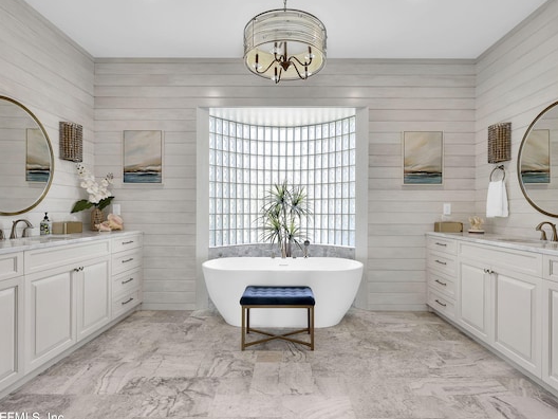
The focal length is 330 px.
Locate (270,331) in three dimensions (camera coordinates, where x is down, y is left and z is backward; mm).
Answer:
(1172, 84, -3147)

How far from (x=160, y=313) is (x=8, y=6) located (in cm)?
311

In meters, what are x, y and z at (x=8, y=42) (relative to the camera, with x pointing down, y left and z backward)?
(-1.35, 2.19, -2.72)

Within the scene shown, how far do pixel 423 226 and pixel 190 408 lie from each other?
3033 mm

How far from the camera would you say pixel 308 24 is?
214 cm

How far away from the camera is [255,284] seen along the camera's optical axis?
317 cm

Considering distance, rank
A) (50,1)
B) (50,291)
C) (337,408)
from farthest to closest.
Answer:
1. (50,1)
2. (50,291)
3. (337,408)

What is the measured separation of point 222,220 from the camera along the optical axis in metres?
4.40

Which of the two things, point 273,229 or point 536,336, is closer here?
point 536,336

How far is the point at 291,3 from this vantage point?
2.91 meters

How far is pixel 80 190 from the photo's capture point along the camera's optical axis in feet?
12.0

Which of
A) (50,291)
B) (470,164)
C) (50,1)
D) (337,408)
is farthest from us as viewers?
(470,164)

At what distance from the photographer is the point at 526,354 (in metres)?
2.21

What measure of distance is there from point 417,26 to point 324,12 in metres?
0.96

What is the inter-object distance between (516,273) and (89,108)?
4461 millimetres

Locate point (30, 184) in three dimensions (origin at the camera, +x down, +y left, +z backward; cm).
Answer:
(-21, 214, -288)

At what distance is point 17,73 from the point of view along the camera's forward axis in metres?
2.81

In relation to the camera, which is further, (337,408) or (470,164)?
(470,164)

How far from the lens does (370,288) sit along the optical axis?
382 cm

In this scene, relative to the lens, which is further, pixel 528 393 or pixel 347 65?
pixel 347 65

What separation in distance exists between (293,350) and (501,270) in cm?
176

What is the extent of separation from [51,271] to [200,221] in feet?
5.42

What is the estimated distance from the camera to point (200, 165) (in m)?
3.86
